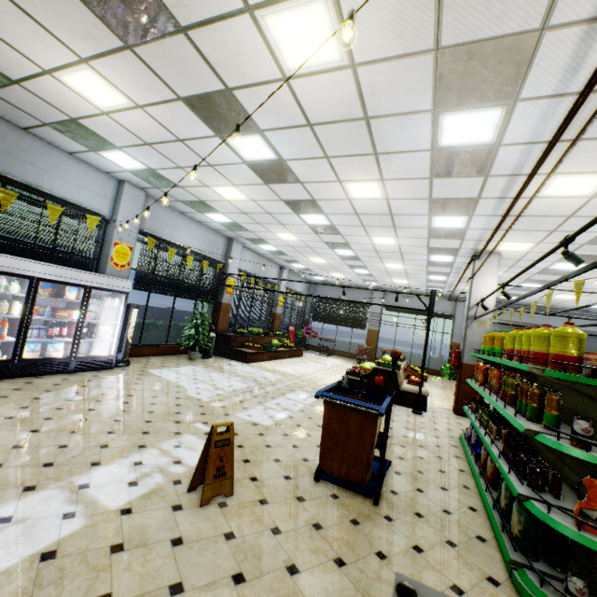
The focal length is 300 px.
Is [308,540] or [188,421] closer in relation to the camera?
[308,540]

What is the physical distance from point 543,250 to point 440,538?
27.2 ft

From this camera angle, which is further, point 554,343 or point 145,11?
point 145,11

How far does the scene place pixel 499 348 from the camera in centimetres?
513

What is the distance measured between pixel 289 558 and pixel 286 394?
18.1 feet

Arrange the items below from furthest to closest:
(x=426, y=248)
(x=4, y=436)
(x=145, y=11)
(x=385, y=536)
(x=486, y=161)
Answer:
(x=426, y=248)
(x=486, y=161)
(x=4, y=436)
(x=145, y=11)
(x=385, y=536)

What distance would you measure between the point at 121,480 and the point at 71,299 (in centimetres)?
503

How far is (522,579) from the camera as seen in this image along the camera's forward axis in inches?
102

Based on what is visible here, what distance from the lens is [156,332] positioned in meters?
10.3

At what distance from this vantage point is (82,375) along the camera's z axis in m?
6.66

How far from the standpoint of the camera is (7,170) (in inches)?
242

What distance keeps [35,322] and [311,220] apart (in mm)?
7169

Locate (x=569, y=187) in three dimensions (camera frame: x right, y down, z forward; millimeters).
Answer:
(4663, -1902, 5137)

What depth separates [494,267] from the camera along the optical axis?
8.98 metres

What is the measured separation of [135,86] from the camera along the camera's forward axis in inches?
174

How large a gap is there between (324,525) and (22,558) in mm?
2439

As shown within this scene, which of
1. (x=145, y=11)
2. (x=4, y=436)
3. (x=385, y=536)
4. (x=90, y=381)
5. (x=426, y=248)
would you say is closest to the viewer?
(x=385, y=536)

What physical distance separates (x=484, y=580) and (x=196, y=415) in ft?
14.7

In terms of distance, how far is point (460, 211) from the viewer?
670 centimetres

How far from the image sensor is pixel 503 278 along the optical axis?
11977 millimetres

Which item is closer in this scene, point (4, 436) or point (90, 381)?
point (4, 436)

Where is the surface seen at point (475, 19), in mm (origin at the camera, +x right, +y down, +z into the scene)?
(1634, -2583, 2760)

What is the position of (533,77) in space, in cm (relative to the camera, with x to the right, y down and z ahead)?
(255, -239, 324)
